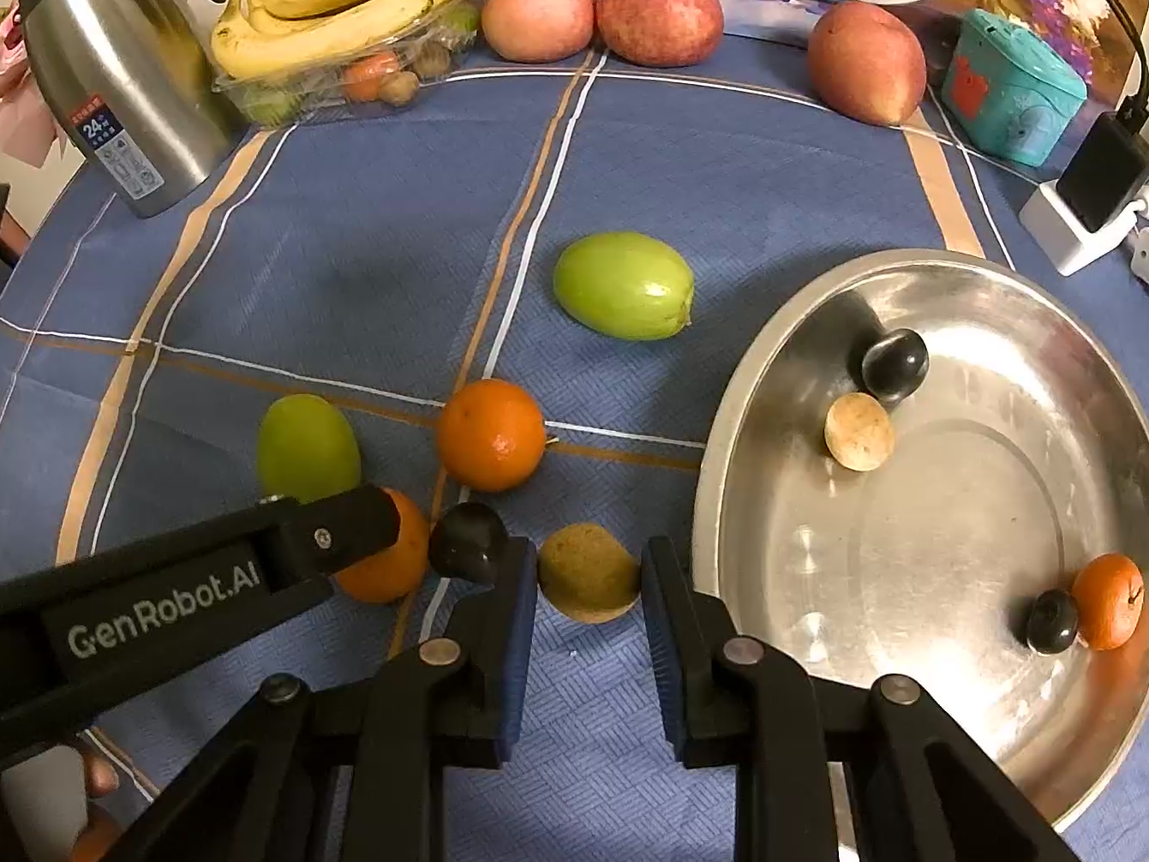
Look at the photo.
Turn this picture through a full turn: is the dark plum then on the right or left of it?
Right
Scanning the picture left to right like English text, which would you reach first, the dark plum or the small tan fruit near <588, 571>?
The small tan fruit
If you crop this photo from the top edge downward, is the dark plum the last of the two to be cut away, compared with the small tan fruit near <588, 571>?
No
